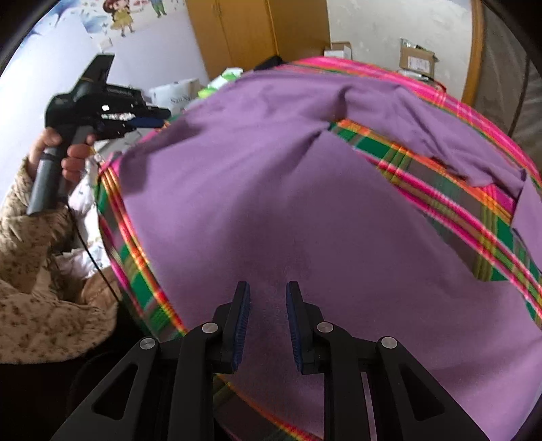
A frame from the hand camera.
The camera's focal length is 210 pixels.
What distance separates the surface at (x=258, y=336) from the camera, in centimetres? Round it.
Answer:
12 cm.
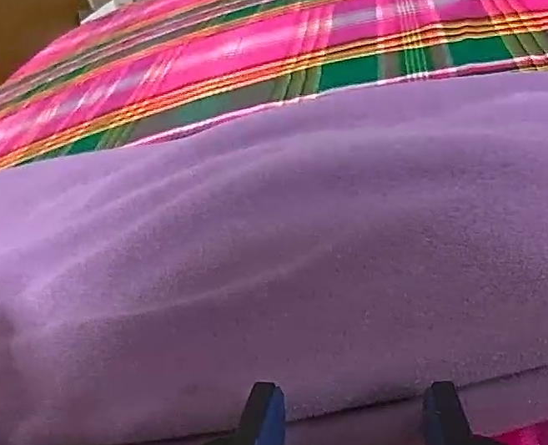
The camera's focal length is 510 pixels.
What distance separates the surface at (x=383, y=417) from the camera, in centimetres? Round it.
Answer:
13 cm.
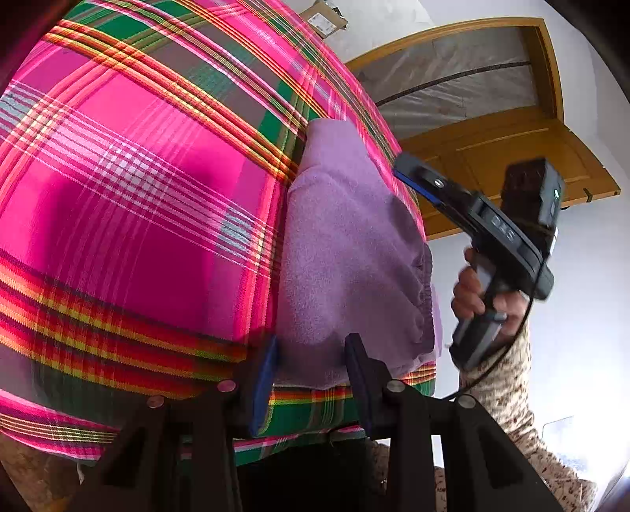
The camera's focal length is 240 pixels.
What distance separates the surface at (x=150, y=189) from the camera, in centimetres? Round it.
Answer:
9 cm.
